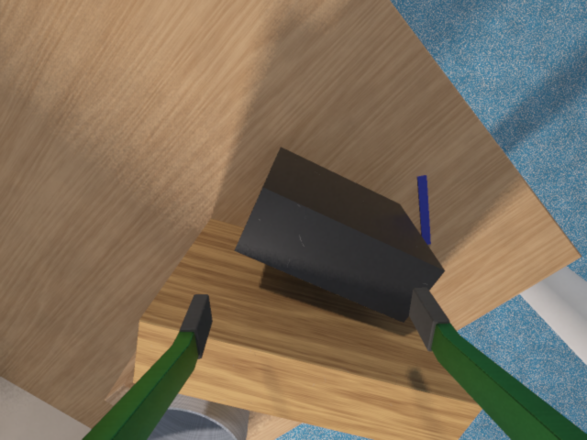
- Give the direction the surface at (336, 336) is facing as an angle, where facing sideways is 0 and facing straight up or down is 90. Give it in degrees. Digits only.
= 0
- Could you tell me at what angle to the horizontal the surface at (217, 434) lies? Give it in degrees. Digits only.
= 81
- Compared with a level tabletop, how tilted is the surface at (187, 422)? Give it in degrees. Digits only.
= 77
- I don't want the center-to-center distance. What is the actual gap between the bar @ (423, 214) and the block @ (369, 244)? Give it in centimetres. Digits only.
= 2.0
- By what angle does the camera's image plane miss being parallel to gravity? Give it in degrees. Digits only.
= 66
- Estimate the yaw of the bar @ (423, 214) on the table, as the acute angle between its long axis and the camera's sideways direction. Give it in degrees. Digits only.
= 78
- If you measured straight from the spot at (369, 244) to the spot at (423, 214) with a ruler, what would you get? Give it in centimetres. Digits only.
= 15.8
